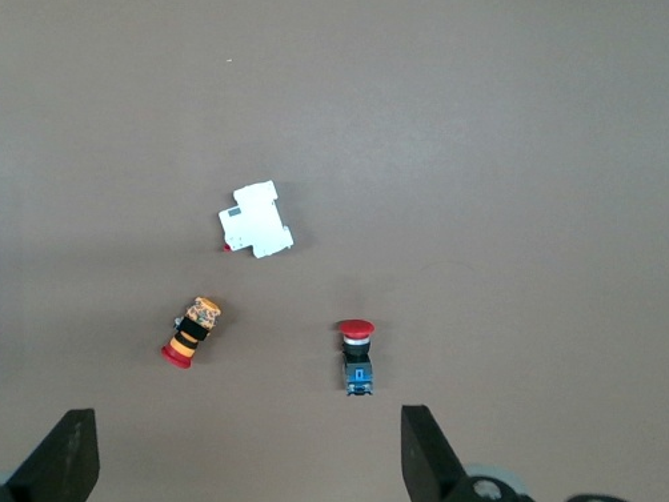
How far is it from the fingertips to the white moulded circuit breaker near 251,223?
39.6 centimeters
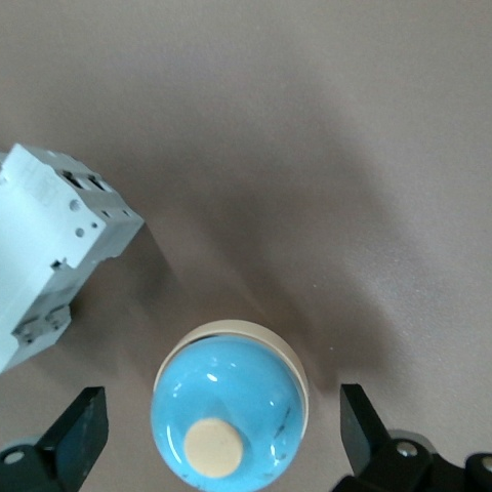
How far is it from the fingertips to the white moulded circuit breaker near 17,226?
10.1 centimeters
